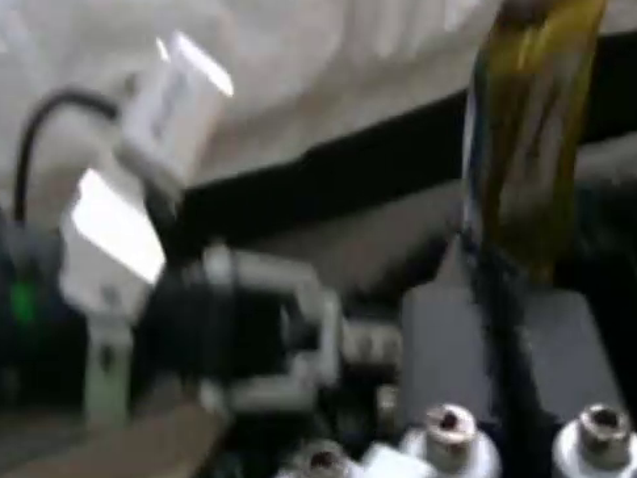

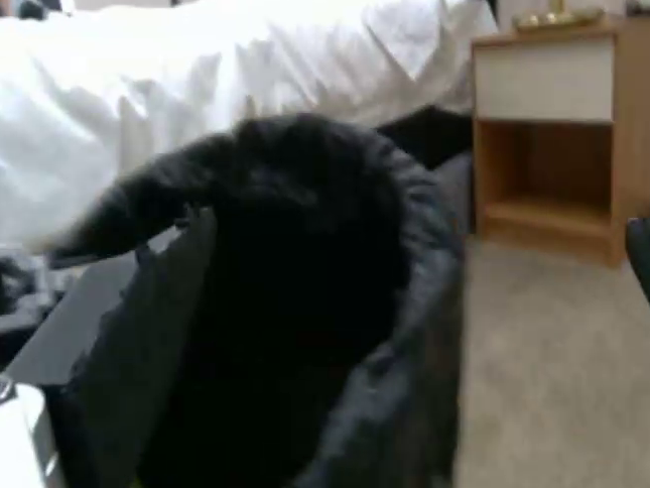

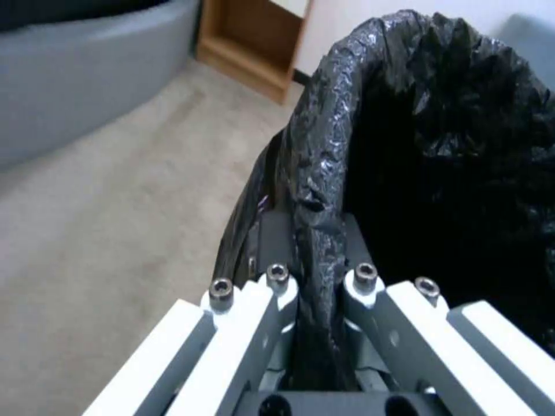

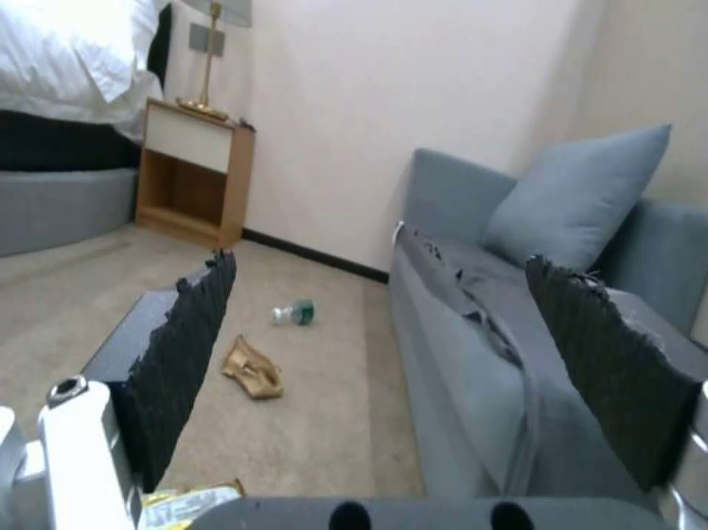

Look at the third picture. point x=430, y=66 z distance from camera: 0.158 m
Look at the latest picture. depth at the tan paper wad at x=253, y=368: 0.861 m
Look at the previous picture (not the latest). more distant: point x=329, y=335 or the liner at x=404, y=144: The liner at x=404, y=144
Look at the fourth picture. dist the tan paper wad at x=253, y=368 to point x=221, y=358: 0.118 m
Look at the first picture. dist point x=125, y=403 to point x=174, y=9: 0.542 m
